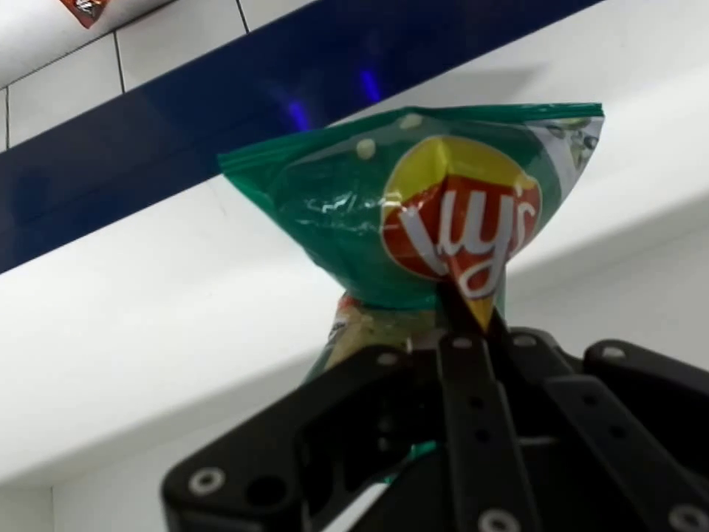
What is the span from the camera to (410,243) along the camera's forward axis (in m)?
0.14

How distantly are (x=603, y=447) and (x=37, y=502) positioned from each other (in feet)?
2.21

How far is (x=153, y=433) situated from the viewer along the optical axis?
0.54 meters

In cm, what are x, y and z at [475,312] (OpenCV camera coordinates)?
(3.2, 1.2, 14.0)

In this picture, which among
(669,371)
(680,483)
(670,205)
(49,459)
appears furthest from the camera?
(49,459)

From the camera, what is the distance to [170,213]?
244 millimetres

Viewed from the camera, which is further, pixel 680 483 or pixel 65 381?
pixel 65 381

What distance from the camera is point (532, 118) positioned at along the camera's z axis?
0.15m

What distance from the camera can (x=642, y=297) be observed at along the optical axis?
1.613 ft

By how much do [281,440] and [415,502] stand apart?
1.03 inches

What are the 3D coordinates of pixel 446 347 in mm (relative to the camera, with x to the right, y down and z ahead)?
(21, 19, 125)

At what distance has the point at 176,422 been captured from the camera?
527mm

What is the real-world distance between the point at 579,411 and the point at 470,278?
0.05 meters

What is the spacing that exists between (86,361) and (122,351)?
0.02m

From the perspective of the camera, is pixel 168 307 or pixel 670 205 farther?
pixel 670 205

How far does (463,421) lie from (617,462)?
0.02 m

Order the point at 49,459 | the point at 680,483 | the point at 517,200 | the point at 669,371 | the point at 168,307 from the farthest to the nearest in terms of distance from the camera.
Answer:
the point at 49,459 > the point at 168,307 > the point at 517,200 > the point at 669,371 > the point at 680,483

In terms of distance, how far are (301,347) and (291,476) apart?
0.36m

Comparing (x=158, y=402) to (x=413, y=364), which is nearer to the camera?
(x=413, y=364)

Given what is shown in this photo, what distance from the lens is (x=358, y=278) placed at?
0.491ft

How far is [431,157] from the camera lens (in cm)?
13.3

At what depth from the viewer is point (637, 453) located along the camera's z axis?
0.08 metres

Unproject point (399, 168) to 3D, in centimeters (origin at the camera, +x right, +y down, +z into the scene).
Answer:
(1.1, -2.5, 13.6)
